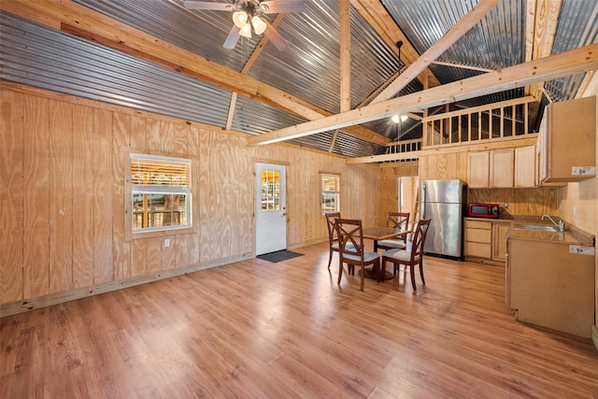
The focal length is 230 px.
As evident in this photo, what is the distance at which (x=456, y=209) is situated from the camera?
4.69 m

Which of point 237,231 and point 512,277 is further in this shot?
point 237,231

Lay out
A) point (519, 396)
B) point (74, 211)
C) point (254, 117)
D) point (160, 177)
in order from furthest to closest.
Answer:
1. point (254, 117)
2. point (160, 177)
3. point (74, 211)
4. point (519, 396)

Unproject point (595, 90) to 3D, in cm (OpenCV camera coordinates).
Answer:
(278, -102, 219)

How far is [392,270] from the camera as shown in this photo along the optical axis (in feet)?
13.1

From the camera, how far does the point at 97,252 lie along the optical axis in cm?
323

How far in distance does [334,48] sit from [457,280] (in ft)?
13.9

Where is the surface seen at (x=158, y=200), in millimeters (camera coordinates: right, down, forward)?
(-2327, 15, 3875)

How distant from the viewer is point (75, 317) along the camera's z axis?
261 cm

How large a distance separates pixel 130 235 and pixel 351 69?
482 centimetres

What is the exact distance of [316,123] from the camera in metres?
3.51

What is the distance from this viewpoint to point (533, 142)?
14.6 feet

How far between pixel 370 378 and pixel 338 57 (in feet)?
14.8

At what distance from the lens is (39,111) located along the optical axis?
2.81 metres

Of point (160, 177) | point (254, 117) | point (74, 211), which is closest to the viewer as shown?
point (74, 211)

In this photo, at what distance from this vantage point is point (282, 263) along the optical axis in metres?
4.65

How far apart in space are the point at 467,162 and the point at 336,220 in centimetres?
369

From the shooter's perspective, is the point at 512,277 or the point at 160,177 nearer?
the point at 512,277

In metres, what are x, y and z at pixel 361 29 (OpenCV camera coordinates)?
(1.01, -2.77, 3.81)

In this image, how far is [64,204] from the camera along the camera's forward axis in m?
2.99

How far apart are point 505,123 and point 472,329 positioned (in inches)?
313

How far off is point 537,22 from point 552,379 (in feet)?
11.5

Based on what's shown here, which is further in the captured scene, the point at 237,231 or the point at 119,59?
the point at 237,231
